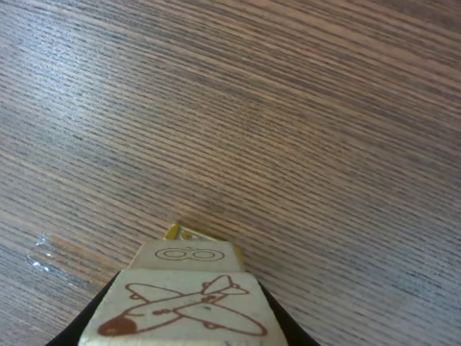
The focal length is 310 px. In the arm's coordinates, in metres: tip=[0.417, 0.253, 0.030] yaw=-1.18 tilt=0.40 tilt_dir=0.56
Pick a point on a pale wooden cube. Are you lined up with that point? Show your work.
Pale wooden cube: pixel (163, 307)
Going straight down, the gripper lands at: (192, 250)
Gap right in the picture ~ -0.002 m
Gap up in the picture ~ 0.009 m, ignoring height (the point only appears below the landing spot because of the viewpoint)
Picture right, in the arm's axes = (cos(yaw), sin(yaw)) = (cos(-1.18), sin(-1.18)) = (0.381, -0.925)
Picture up, in the arm's axes = (-sin(yaw), cos(yaw)) = (0.925, 0.381)
Move = gap right * picture right + gap up * picture up = -0.002 * (0.381, -0.925) + 0.009 * (0.925, 0.381) = (0.008, 0.005) m
Target = tip + move = (0.417, 0.253) + (0.008, 0.005) = (0.425, 0.258) m
Distance to move = sqrt(0.008**2 + 0.005**2) = 0.009 m
Lined up (within 0.02 m)? 0.009 < 0.02, so yes
